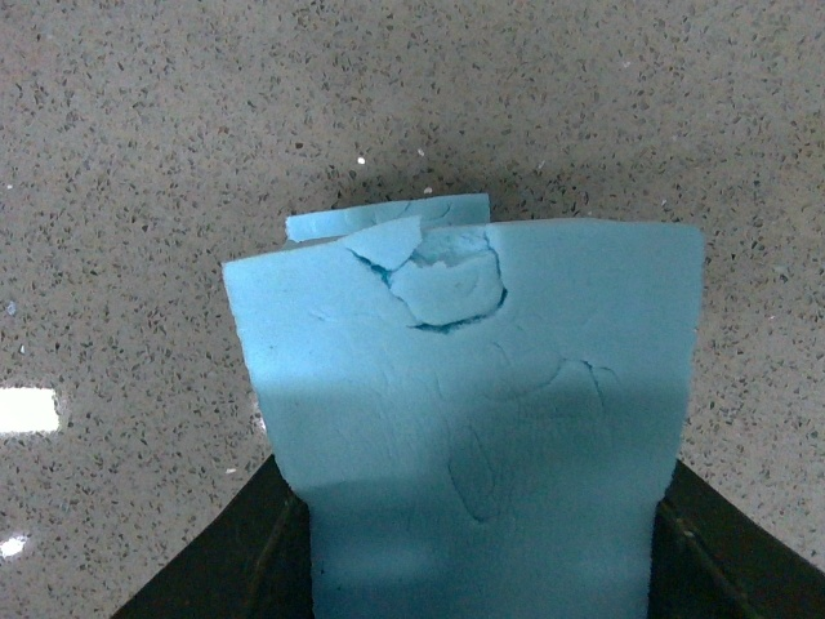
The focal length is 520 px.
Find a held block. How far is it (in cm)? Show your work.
Position in the image: (469, 413)
Edges: (259, 406), (686, 406)
Size in the image = 686 − 259 = 427 px
Actual size ≈ 5.7 cm
Depth = focal length × actual size / size in the image = 520 × 5.7 / 427 = 6.9 cm
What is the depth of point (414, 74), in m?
0.200
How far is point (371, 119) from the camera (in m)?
0.201
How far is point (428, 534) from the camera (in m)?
0.070
